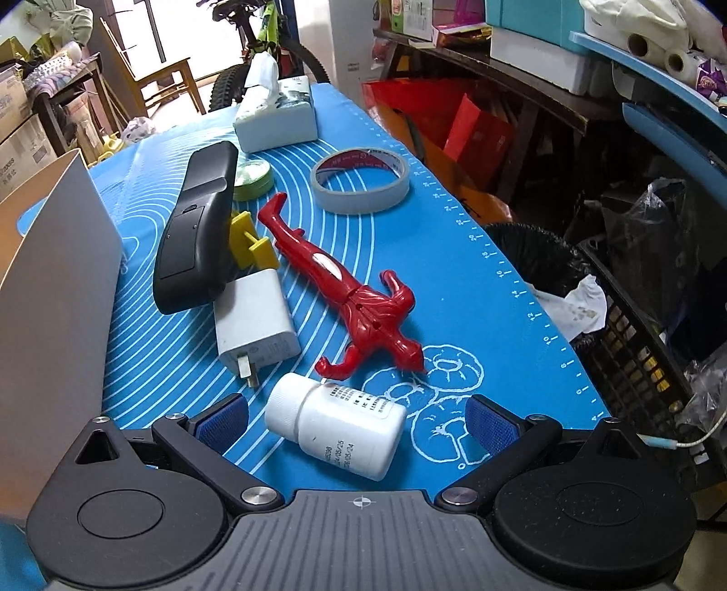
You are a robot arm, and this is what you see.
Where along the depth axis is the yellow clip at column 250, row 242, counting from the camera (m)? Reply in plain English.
The camera depth at the yellow clip at column 250, row 242 is 0.22m.
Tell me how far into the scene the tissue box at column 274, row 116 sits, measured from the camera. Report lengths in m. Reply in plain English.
Relative to the camera, the tissue box at column 274, row 116 sits at a depth of 0.32m.
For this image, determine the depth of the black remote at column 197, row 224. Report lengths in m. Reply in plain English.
Seen from the camera, the black remote at column 197, row 224 lies at a depth of 0.19m.
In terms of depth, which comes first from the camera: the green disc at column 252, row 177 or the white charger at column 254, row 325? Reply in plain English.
Comparing how far the green disc at column 252, row 177 and the white charger at column 254, row 325 are from the camera, the nearer is the white charger.
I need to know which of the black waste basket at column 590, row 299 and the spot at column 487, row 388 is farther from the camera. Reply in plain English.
Of the black waste basket at column 590, row 299 and the spot at column 487, row 388, the one with the larger depth is the black waste basket at column 590, row 299.
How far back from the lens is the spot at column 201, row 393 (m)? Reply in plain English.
From the viewpoint of this photo, the spot at column 201, row 393 is 0.19m away.
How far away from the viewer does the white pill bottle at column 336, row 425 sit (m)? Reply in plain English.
The picture puts the white pill bottle at column 336, row 425 at a depth of 0.14m.
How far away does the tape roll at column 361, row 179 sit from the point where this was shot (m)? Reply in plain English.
The range from the camera to the tape roll at column 361, row 179 is 0.30m.
